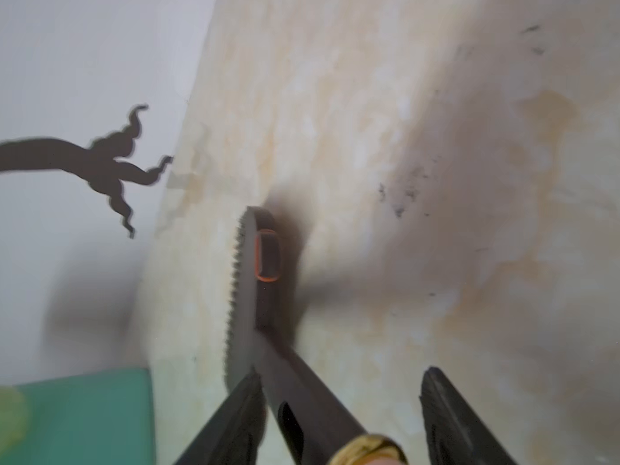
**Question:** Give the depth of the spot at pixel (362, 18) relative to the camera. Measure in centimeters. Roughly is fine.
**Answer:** 17 cm.

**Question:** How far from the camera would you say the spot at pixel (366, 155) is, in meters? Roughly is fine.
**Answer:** 0.17 m.

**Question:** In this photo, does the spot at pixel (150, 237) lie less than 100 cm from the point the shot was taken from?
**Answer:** Yep.

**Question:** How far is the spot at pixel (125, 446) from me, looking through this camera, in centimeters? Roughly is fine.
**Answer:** 46 cm.

